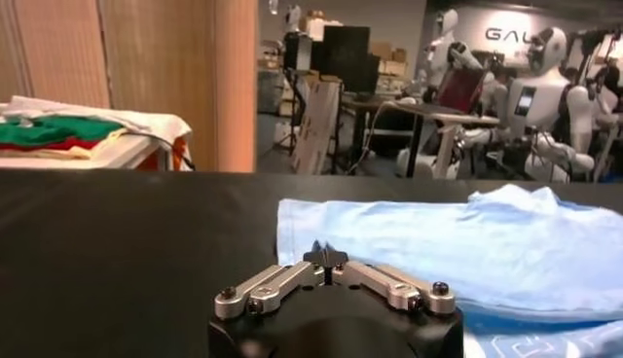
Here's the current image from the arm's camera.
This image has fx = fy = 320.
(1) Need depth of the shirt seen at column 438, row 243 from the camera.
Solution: I'd estimate 38.2 cm.
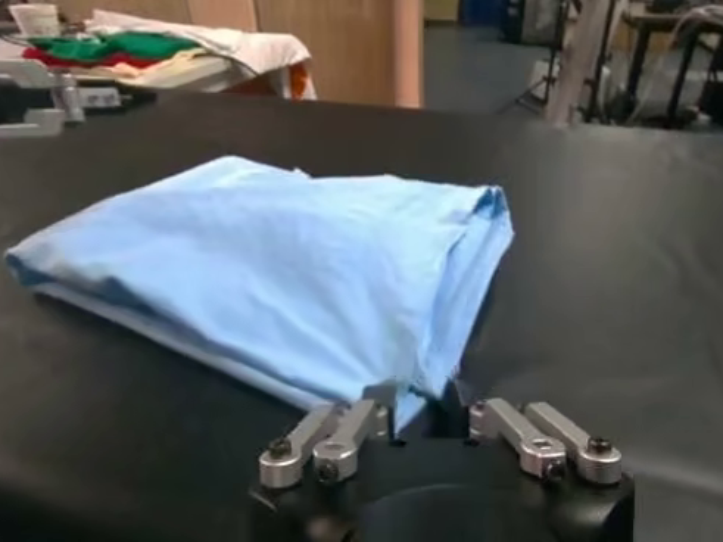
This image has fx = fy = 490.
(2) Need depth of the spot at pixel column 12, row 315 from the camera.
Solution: I'd estimate 31.3 cm.
